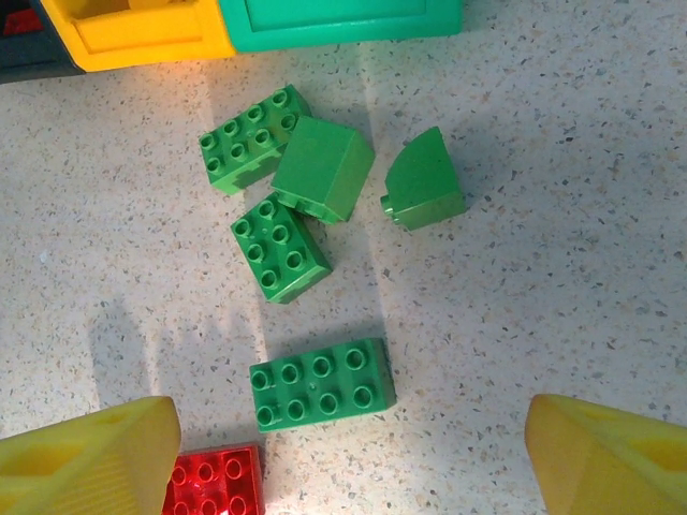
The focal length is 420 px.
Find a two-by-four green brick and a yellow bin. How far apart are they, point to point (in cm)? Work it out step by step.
Two-by-four green brick: at (345, 380), depth ≈ 18.6 cm
Yellow bin: at (108, 34), depth ≈ 25.0 cm
Difference in the image plane ≈ 23.6 cm
Depth difference = 25.0 - 18.6 = 6.4 cm
Distance = √(difference in the image plane² + depth difference²) = √(23.6² + 6.4²) = 24.5 cm
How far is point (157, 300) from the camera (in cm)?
25.5
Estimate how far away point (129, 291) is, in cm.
26.5
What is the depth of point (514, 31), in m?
0.205
